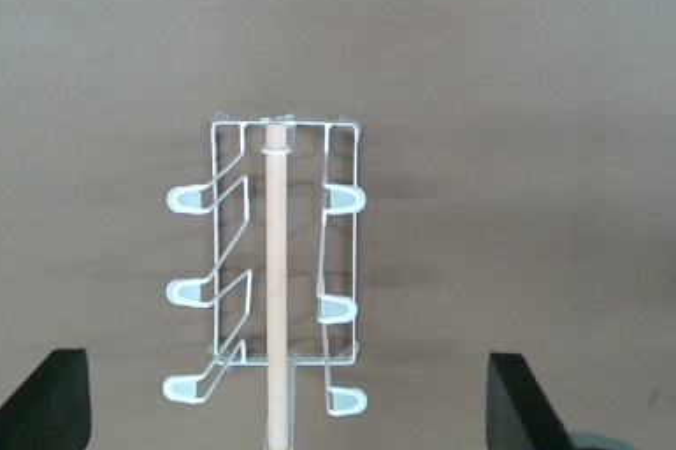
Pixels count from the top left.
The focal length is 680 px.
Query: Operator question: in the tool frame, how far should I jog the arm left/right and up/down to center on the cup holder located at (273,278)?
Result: 2.9cm to the left and 6.0cm down
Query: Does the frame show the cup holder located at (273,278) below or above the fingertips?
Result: above
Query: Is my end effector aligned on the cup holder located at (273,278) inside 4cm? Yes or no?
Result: no
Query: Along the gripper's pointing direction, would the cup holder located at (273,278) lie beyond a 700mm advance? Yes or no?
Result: no
